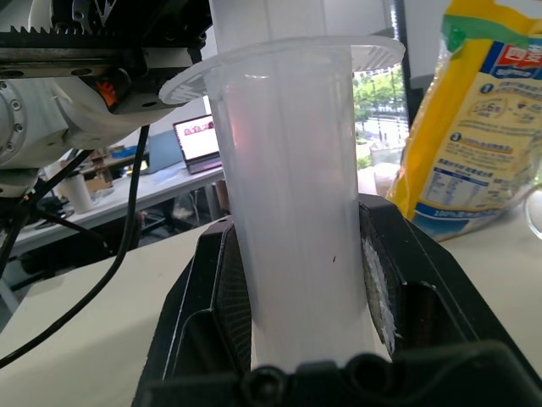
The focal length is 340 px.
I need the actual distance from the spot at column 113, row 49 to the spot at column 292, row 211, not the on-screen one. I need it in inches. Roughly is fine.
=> Approximately 3 inches.
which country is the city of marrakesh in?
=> it's in morocco
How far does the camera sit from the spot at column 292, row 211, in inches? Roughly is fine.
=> Its depth is about 3 inches.
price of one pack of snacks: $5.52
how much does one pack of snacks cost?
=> one pack of snacks costs $5.52.
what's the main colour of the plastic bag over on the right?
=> the bag is mostly yellow.
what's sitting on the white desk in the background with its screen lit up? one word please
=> laptop
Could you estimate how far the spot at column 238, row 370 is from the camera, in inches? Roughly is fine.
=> 3 inches, roughly.
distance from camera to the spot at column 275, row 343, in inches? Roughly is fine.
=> That's 3 inches.
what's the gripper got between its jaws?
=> a translucent plastic cup or tube
